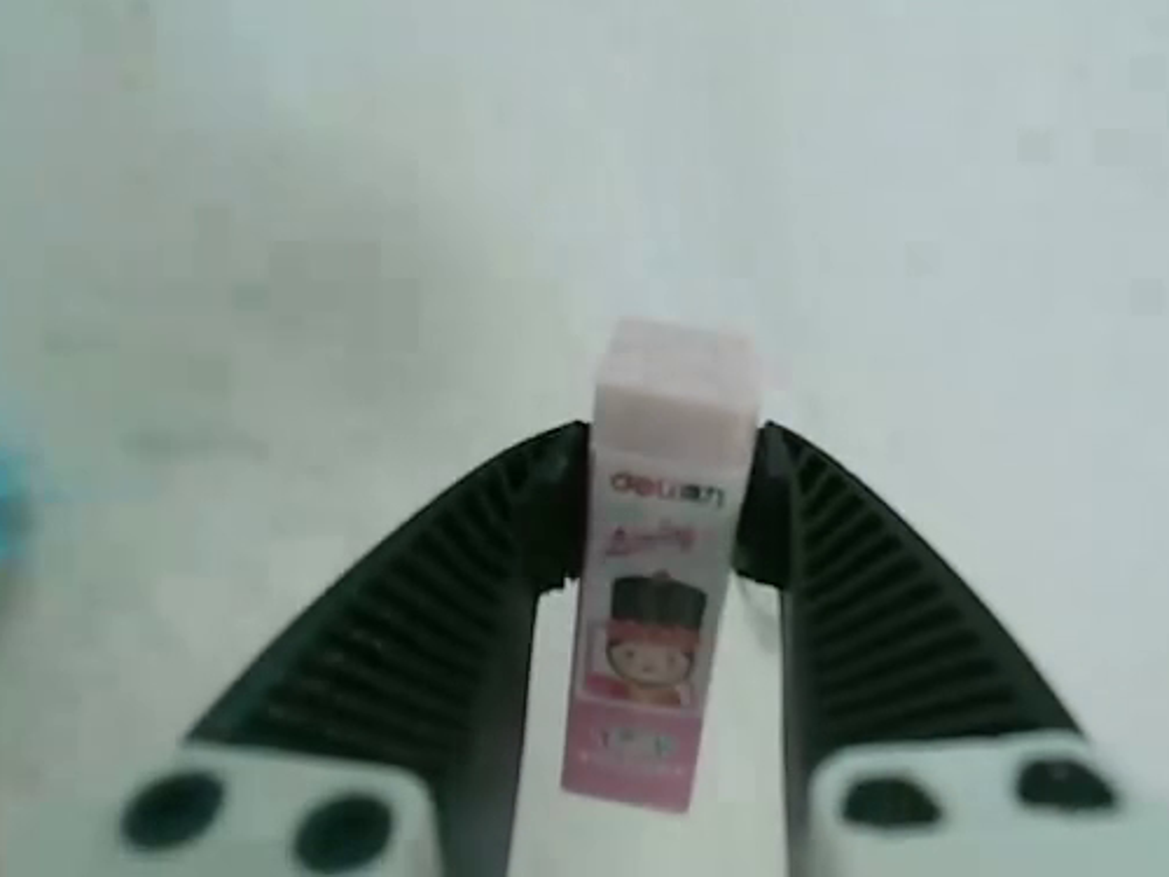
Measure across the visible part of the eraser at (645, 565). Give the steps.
Actual size ≈ 1.8 cm
Opposite edges: (584, 558), (728, 575)
Size in the image = √((728 - 584)² + (575 - 558)²) = 145 px
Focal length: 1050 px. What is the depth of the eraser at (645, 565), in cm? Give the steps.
Distance = focal length · actual size / size in the image = 1050 · 1.8 / 145 = 13.0 cm
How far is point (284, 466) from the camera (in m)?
0.22
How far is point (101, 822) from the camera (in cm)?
7.0
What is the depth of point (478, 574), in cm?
10.4
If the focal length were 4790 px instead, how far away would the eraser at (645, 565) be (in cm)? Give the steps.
Distance = focal length · actual size / size in the image = 4790 · 1.8 / 145 = 59.5 cm
